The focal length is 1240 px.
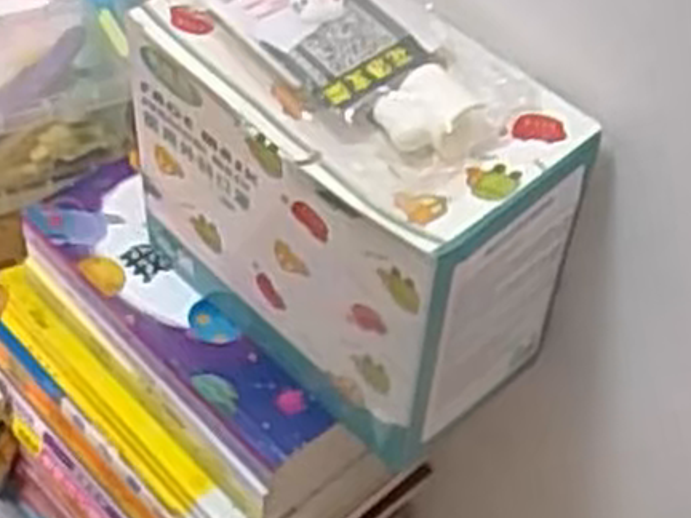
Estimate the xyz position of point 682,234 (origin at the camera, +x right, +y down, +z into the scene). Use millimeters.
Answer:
(135, -10, 508)

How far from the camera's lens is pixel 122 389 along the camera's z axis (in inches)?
25.89

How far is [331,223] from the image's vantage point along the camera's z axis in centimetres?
49.5

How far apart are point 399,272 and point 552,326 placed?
6.46 inches

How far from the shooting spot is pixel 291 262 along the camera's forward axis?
0.54 meters

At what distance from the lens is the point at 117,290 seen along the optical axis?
2.104ft

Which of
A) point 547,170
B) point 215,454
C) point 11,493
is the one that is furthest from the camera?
point 11,493

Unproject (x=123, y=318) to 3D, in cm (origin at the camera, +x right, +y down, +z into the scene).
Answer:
(-11.3, 3.1, 62.8)

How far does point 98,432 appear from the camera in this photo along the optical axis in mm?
679

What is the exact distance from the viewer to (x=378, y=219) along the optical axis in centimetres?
47.3

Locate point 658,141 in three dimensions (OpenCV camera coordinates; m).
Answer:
(0.121, -0.046, 0.488)

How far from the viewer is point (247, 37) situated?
50.6cm

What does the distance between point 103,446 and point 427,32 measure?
1.010 ft

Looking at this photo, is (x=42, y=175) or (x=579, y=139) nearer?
(x=579, y=139)

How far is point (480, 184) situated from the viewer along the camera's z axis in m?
0.48

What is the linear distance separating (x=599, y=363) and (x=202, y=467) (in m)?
0.20

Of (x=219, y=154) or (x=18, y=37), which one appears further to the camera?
(x=18, y=37)

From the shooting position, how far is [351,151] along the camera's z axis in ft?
1.61

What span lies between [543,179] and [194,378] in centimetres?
21.0

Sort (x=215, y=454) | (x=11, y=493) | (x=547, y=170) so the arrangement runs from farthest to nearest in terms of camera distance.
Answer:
1. (x=11, y=493)
2. (x=215, y=454)
3. (x=547, y=170)

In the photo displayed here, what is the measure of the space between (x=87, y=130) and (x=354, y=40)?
0.25 metres

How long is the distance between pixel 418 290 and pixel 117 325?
217 millimetres
